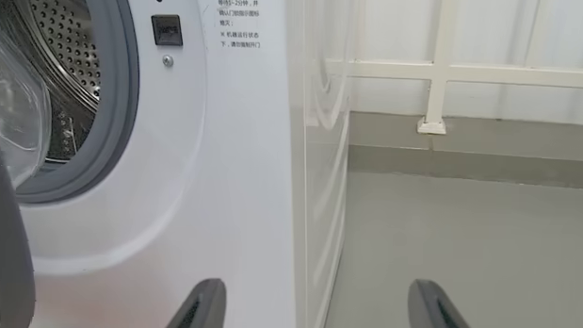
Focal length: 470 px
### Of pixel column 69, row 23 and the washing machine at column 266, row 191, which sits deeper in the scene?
The more distant is pixel column 69, row 23.

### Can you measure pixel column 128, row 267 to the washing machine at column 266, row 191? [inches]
Best guess: 7.2 in.

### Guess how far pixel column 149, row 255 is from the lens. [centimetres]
Around 46.4 cm.

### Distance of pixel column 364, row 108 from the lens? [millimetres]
It's 1395 mm away.

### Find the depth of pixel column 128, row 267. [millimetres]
About 475 mm from the camera.

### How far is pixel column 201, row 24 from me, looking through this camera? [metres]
The camera is 0.362 m from pixel column 201, row 24.

